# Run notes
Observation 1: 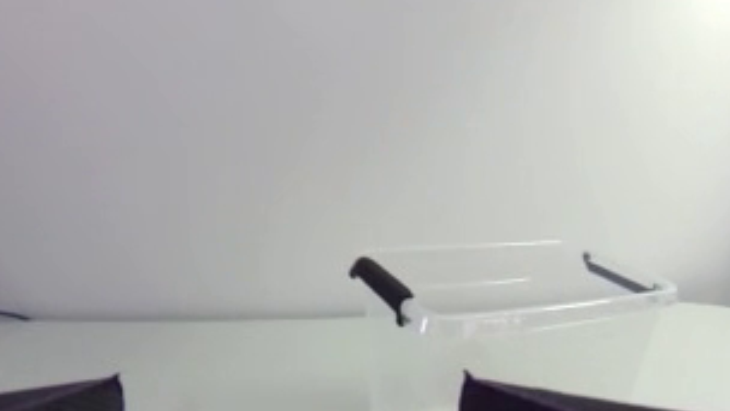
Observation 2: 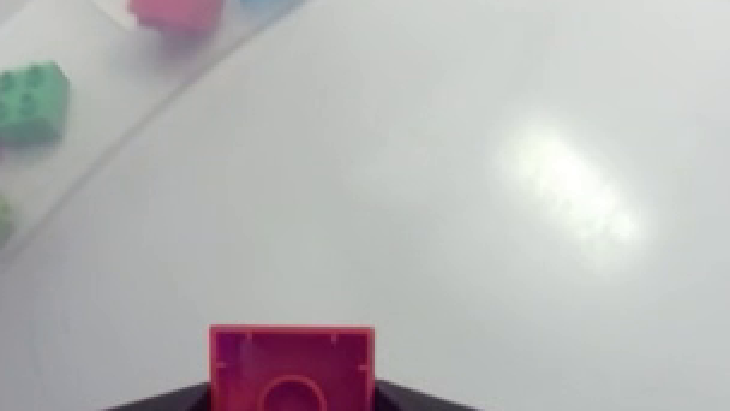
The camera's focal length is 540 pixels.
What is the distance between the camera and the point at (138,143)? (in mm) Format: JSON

{"answer_mm": 217}

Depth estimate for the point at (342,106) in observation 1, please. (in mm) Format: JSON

{"answer_mm": 769}

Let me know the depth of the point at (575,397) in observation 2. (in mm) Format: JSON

{"answer_mm": 183}

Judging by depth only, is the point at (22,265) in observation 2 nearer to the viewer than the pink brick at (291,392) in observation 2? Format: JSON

{"answer": false}

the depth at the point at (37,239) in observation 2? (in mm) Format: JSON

{"answer_mm": 198}

